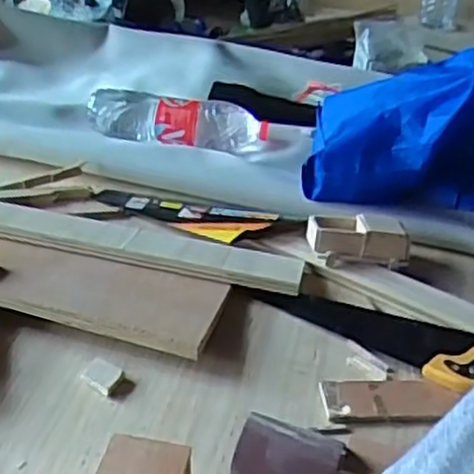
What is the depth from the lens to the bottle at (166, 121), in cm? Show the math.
Edges: (87, 109), (268, 132)
Physical size parallel to the image plane ≈ 31.9 cm
Size in pixels = √((268 − 87)² + (132 − 109)²) = 182 px
Focal length ≈ 720 px
Depth = focal length × physical size ÷ size in pixels = 720 × 31.9 ÷ 182 = 126.2 cm
